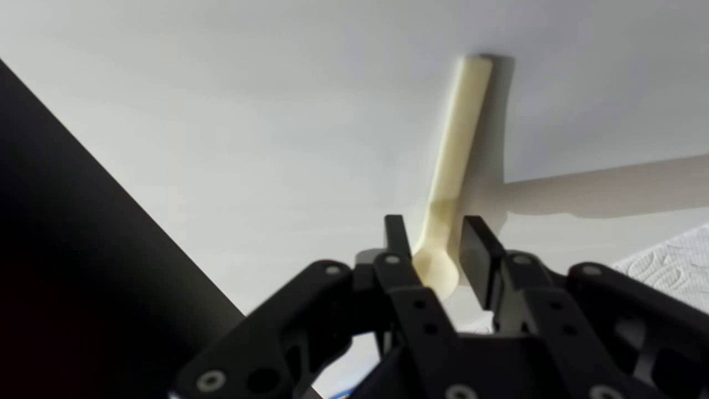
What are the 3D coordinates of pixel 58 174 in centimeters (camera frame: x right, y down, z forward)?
(-38.3, -3.4, 52.1)

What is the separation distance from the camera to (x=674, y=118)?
13.9cm

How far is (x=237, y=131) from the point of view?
152mm

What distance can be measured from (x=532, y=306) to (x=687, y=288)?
187 mm

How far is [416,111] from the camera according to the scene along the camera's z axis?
142 mm

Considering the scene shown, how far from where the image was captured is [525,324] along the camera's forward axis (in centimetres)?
9.9

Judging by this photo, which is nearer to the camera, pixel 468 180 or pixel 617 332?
pixel 617 332

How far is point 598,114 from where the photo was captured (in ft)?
0.458

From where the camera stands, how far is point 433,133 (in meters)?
0.149

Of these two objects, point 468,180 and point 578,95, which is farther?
point 468,180

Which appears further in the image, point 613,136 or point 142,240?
point 142,240

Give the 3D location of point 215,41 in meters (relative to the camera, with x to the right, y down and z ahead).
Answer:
(-0.044, -0.049, 0.125)

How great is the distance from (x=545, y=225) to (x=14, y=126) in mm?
562

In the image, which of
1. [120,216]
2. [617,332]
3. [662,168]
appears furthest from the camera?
[120,216]

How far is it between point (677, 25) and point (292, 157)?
0.424ft

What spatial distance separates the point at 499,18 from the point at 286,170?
96 mm

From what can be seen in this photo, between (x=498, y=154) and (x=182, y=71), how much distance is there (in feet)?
0.381

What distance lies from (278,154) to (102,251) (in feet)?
2.096

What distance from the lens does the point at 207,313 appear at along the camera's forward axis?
0.824 metres

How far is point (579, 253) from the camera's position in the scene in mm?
202

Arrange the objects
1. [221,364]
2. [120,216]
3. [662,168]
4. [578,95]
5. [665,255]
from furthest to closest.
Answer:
[120,216] → [665,255] → [662,168] → [578,95] → [221,364]

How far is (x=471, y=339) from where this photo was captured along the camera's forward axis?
0.310 feet

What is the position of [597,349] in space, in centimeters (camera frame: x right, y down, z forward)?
(4.7, 2.9, 8.1)
